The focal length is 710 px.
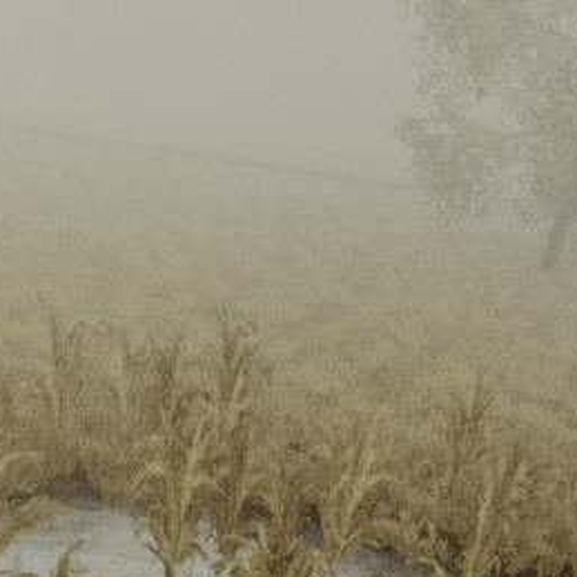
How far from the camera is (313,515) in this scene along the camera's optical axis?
7.32 m

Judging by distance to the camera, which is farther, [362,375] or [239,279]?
[239,279]

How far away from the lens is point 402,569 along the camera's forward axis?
662 cm

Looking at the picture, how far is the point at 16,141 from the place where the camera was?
34.0m

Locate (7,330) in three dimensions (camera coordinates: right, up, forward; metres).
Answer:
(-4.16, -0.70, 10.69)

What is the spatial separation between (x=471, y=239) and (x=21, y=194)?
13500 mm

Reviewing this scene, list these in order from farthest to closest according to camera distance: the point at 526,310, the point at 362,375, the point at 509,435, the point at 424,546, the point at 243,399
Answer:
1. the point at 526,310
2. the point at 362,375
3. the point at 509,435
4. the point at 243,399
5. the point at 424,546

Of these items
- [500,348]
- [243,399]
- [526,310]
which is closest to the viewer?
[243,399]

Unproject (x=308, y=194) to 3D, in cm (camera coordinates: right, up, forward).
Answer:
(83, 350, 3076)

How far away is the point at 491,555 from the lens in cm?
632

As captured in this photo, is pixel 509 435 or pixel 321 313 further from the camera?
pixel 321 313

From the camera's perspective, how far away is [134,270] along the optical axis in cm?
1562

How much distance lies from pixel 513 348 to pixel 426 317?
190cm

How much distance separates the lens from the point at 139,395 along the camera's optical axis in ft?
25.7

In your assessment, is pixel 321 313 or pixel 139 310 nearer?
pixel 139 310

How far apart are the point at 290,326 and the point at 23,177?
15.3 m

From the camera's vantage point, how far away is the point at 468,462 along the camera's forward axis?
7.18 m

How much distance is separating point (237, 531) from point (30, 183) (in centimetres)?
1851

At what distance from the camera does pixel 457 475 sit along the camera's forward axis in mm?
7308
